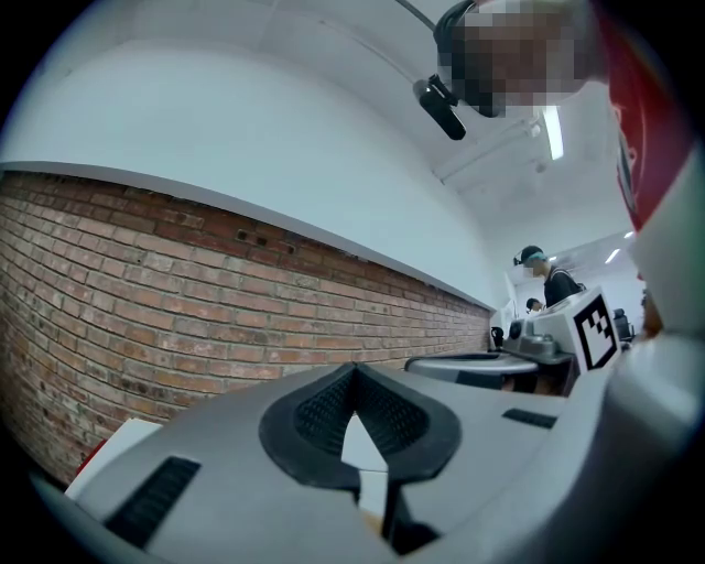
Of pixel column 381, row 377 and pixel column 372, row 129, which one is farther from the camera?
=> Pixel column 372, row 129
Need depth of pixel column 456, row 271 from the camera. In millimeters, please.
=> 1305 mm
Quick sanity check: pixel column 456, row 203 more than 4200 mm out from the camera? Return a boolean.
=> False
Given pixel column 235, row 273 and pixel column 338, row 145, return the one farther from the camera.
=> Pixel column 338, row 145
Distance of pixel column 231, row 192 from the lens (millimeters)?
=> 425 mm
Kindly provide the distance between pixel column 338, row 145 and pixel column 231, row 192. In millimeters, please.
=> 661 mm
